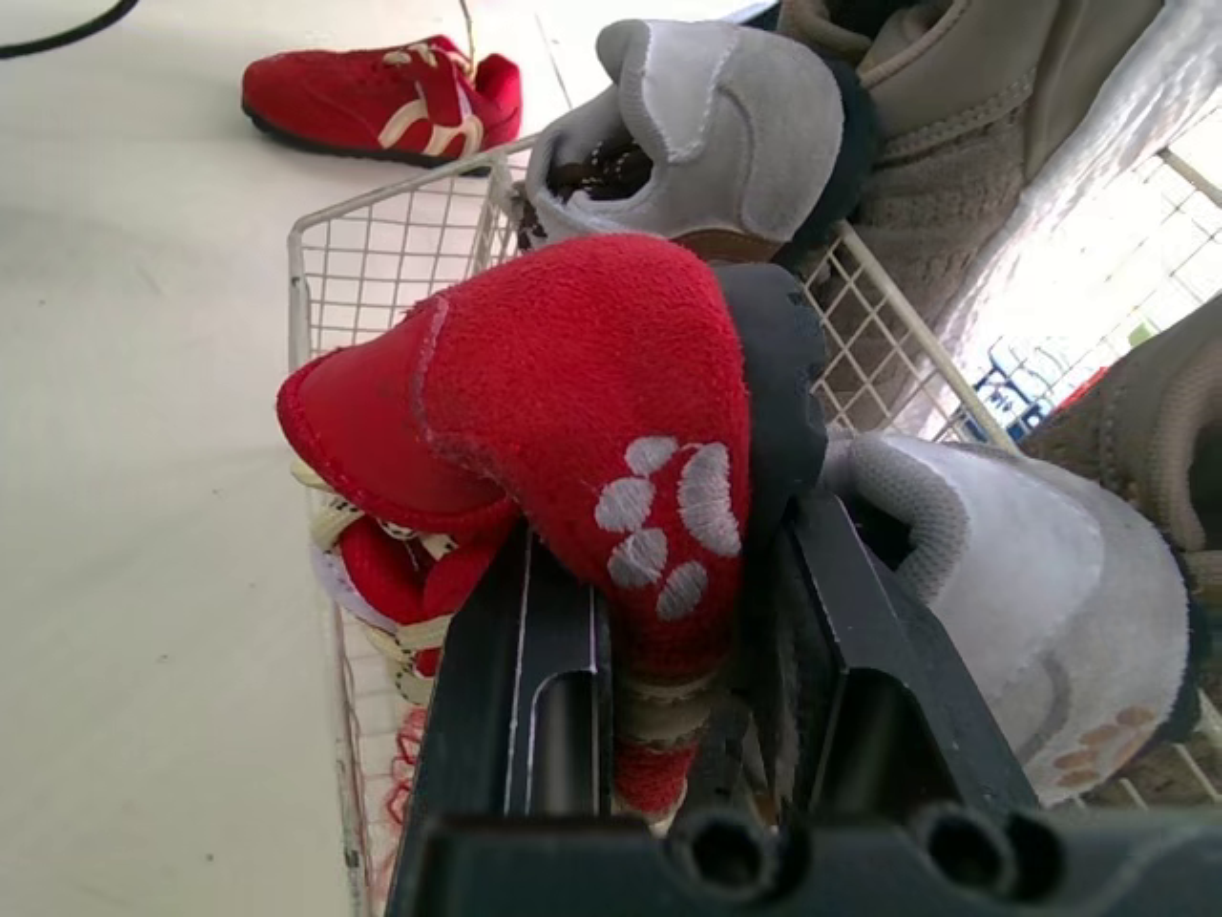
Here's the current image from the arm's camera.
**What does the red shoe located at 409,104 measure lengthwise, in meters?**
0.161 meters

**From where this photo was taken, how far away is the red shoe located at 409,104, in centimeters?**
43.9 centimeters

